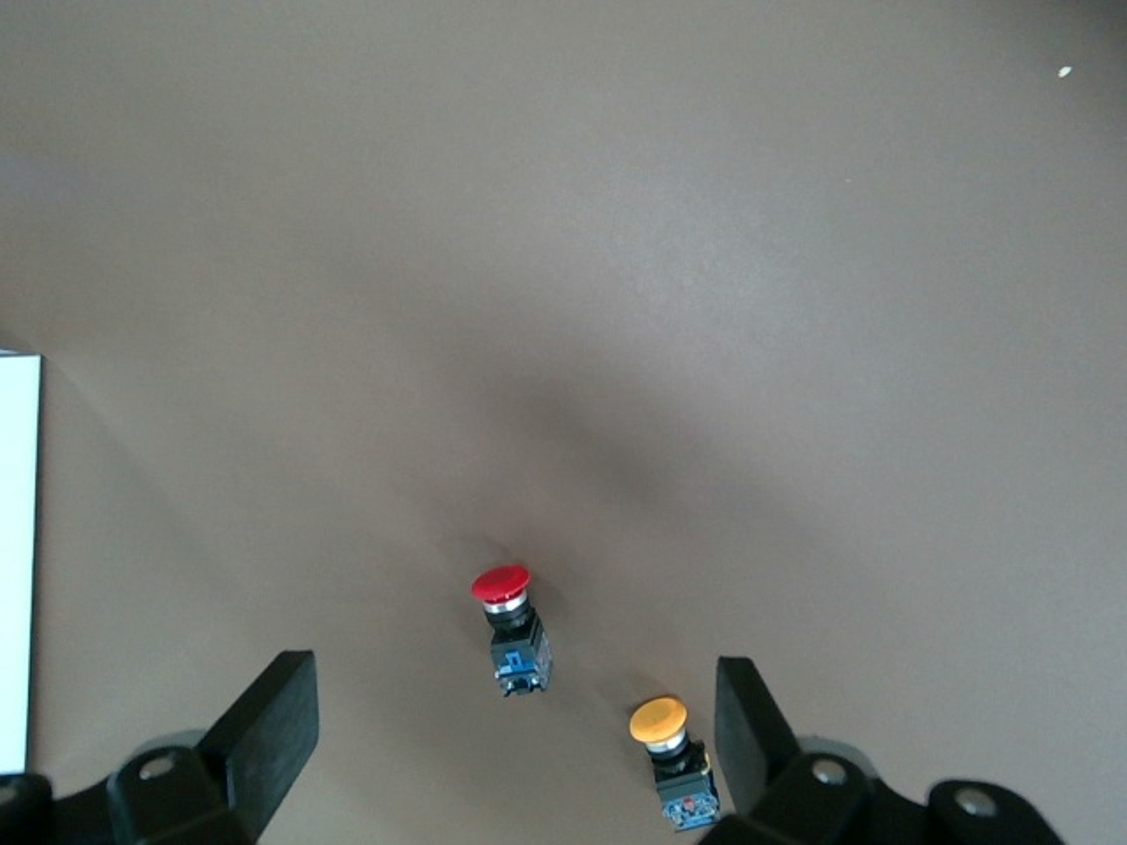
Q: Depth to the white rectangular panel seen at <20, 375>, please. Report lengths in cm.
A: 46.5 cm.
